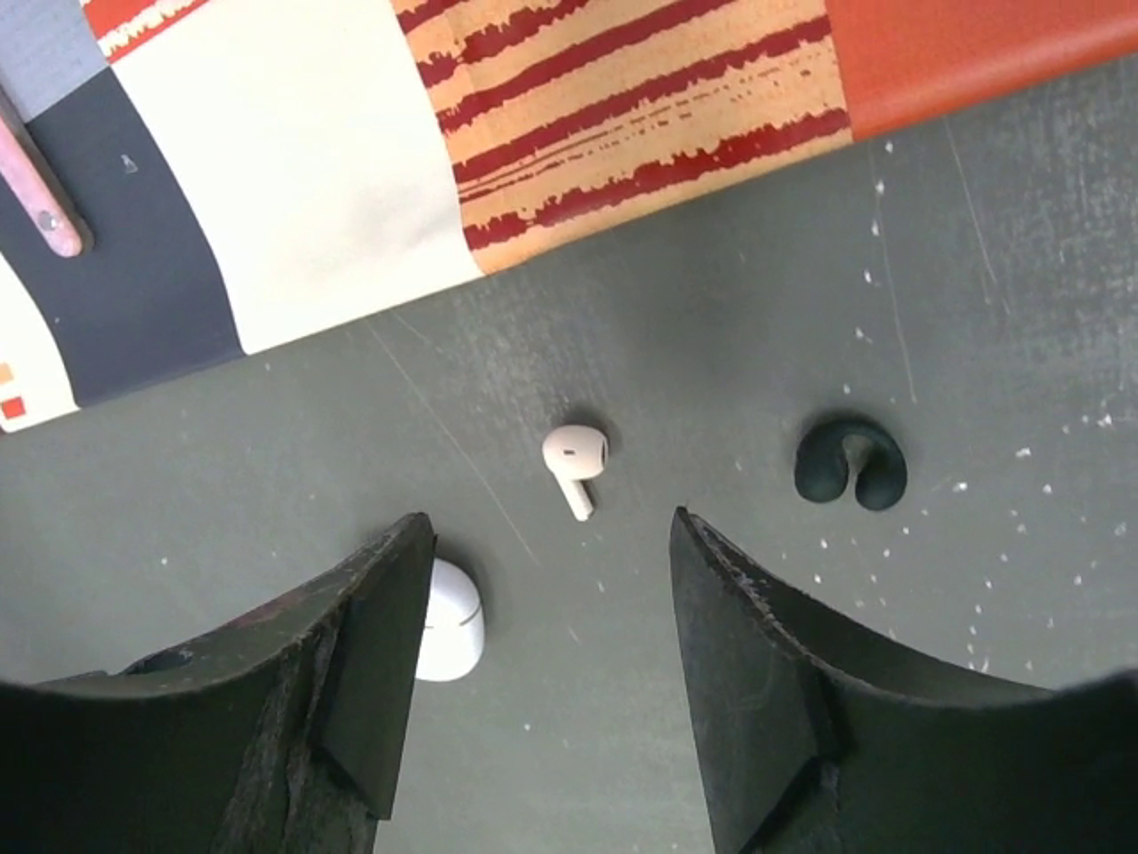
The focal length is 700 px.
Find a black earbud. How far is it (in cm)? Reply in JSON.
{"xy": [820, 467], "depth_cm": 17.0}
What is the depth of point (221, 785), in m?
0.057
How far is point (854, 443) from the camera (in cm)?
17.2
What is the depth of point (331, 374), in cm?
22.3
